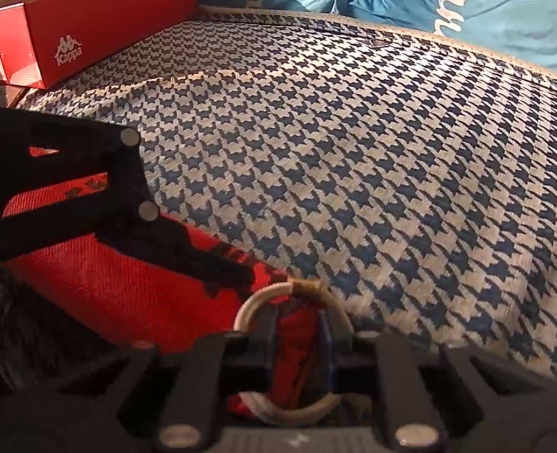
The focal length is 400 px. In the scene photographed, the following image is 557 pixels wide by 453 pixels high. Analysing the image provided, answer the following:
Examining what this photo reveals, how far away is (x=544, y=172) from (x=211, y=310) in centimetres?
27.3

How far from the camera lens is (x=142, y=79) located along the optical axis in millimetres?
450

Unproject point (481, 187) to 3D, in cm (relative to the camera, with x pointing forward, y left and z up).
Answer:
(26.1, -14.6, 2.9)

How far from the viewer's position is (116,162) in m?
0.132

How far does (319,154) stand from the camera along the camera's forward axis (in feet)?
0.981

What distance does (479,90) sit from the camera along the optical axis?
371 mm

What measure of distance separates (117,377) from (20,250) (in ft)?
0.177

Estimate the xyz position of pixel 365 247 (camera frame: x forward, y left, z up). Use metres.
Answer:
(0.223, -0.049, -0.012)

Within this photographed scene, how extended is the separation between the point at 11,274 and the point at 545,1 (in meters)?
0.634

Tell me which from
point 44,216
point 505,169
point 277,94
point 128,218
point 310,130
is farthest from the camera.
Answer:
point 277,94

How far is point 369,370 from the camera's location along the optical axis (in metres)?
0.094

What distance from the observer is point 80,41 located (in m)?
0.473

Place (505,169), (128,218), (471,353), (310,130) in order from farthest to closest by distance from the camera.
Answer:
1. (310,130)
2. (505,169)
3. (128,218)
4. (471,353)

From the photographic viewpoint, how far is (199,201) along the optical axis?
26.4 cm

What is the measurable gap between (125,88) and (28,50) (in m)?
0.166

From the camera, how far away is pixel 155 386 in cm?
8.2

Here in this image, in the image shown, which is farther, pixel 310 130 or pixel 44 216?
pixel 310 130

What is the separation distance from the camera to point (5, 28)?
41.9cm

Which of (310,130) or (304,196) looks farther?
(310,130)

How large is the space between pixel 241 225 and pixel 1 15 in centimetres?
50.0

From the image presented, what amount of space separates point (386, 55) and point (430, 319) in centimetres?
37.2

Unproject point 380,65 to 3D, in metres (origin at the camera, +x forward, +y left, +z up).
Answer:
(0.419, -0.114, 0.183)

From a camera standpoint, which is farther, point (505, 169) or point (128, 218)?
point (505, 169)
